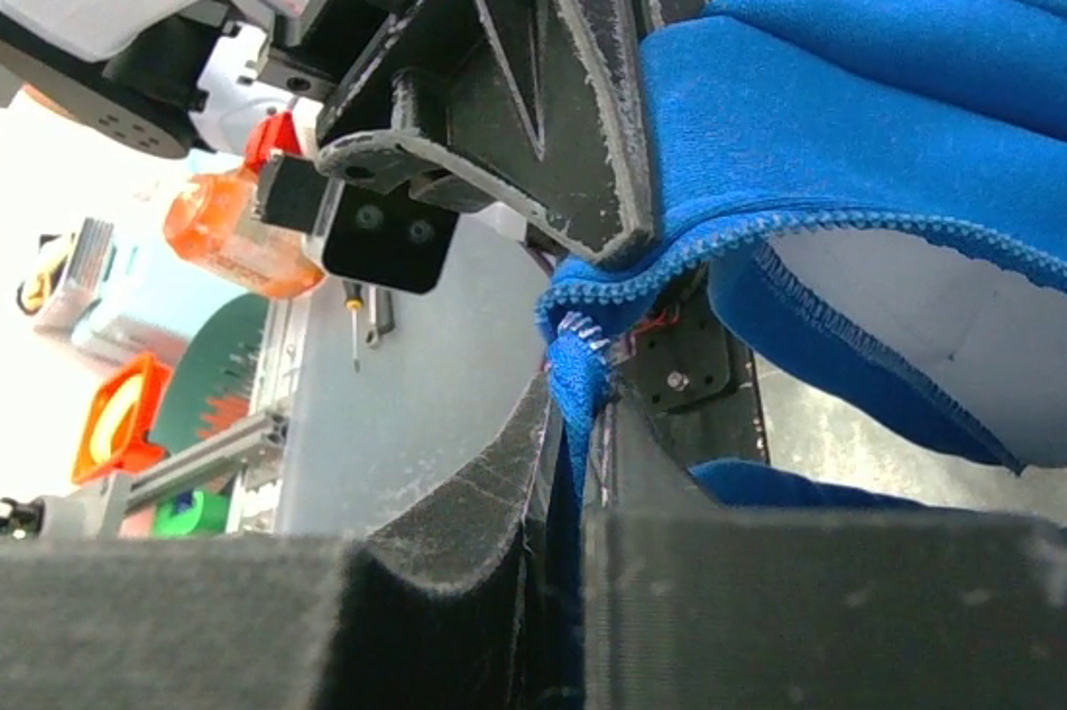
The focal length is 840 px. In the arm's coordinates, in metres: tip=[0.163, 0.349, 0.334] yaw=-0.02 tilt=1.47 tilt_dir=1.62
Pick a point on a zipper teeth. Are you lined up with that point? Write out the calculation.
Zipper teeth: at (578, 293)
Going straight down, the gripper lands at: (1046, 649)
Error right in the image: about 0.012 m, ignoring height (the point only appears left of the landing spot because of the viewpoint)
Error up in the image: about 0.006 m
Image right, in the arm's axes = (cos(yaw), sin(yaw)) = (cos(-0.02), sin(-0.02)) = (1.000, -0.020)
Image up, in the arm's axes = (-sin(yaw), cos(yaw)) = (0.020, 1.000)
Move = error right * image right + error up * image up = 0.012 * (1.000, -0.020) + 0.006 * (0.020, 1.000) = (0.012, 0.006) m
New position = tip + move = (0.163, 0.349) + (0.012, 0.006) = (0.175, 0.355) m
Length of the move = sqrt(0.012^2 + 0.006^2) = 0.013 m
Lined up (within 0.02 m)? 0.013 < 0.02, so yes
